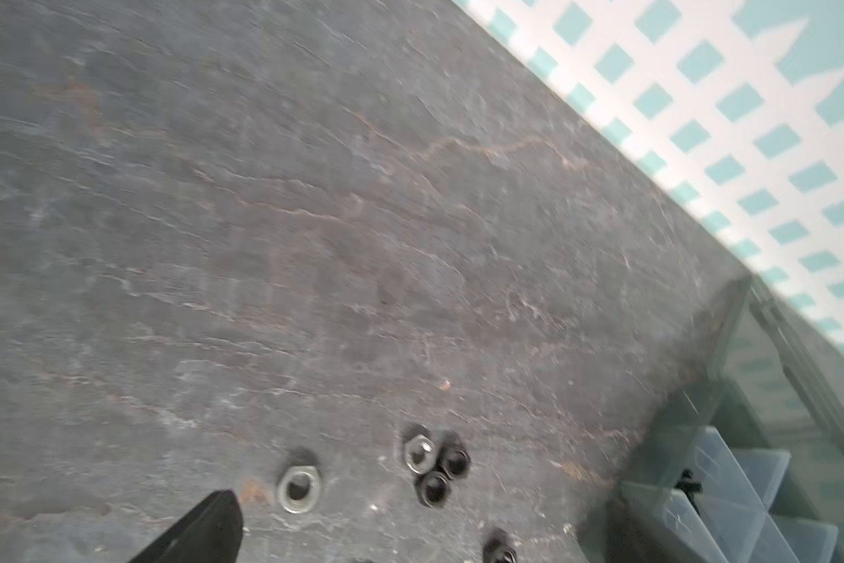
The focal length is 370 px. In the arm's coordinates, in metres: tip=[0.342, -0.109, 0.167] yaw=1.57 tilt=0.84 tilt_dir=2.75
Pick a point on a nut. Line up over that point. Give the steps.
Nut: pixel (298, 491)
Going straight down, the gripper lands at: (319, 463)
Gap right in the picture ≈ -0.011 m
Gap up in the picture ≈ -0.014 m
Picture right, in the arm's axes = (cos(yaw), sin(yaw)) = (cos(1.57), sin(1.57)) = (0.001, 1.000)
Picture up, in the arm's axes = (-sin(yaw), cos(yaw)) = (-1.000, 0.001)
Move = gap right × picture right + gap up × picture up = -0.011 × (0.001, 1.000) + (-0.014) × (-1.000, 0.001) = (0.014, -0.011) m
New position = tip + move = (0.342, -0.109) + (0.014, -0.011) = (0.356, -0.120) m
Distance to move = √(0.014² + (-0.011)²) = 0.018 m
Lined up already (within 0.02 m)? 0.018 < 0.02, so yes
